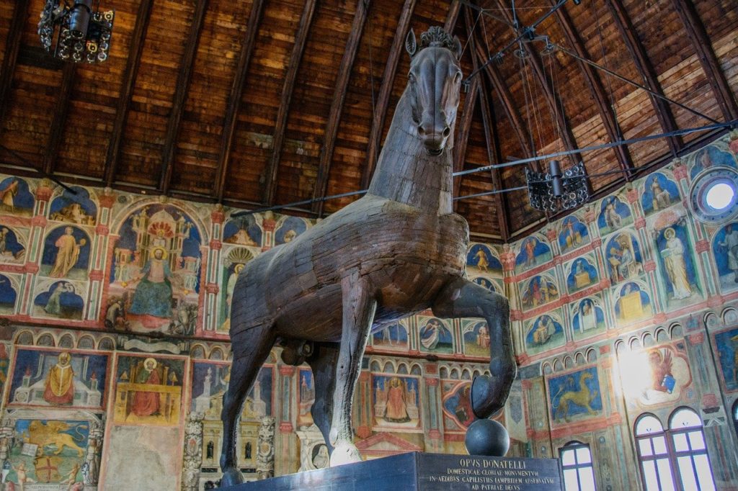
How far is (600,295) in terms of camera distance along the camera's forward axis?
1705 centimetres

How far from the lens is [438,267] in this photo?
18.0ft

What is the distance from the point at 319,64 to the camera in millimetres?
17906

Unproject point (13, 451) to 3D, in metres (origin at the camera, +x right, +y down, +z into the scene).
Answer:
(-7.37, 4.27, 14.33)

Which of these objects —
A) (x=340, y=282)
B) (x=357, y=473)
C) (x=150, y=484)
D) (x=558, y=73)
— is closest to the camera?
(x=357, y=473)

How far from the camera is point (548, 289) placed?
18609 millimetres

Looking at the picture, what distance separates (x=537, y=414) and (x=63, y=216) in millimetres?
12867

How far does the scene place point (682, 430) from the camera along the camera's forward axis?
14.3m

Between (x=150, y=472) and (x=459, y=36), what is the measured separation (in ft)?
44.0

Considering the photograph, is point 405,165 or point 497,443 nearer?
point 497,443

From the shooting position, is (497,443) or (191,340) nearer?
(497,443)

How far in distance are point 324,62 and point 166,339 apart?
26.4ft

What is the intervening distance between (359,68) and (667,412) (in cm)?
1113

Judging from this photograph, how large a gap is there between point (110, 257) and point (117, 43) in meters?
5.12

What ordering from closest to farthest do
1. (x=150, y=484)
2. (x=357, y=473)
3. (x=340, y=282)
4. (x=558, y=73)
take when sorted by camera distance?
(x=357, y=473), (x=340, y=282), (x=150, y=484), (x=558, y=73)

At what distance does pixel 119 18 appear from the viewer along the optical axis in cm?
1605

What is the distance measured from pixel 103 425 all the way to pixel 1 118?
7.59 meters

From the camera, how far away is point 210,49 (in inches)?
672

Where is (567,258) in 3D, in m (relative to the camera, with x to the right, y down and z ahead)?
(5.23, 0.35, 18.19)

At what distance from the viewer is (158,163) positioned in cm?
1788

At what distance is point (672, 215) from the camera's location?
15.7 m

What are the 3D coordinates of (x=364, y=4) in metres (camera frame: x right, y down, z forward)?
(-0.12, -5.92, 16.97)

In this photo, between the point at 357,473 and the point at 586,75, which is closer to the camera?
the point at 357,473
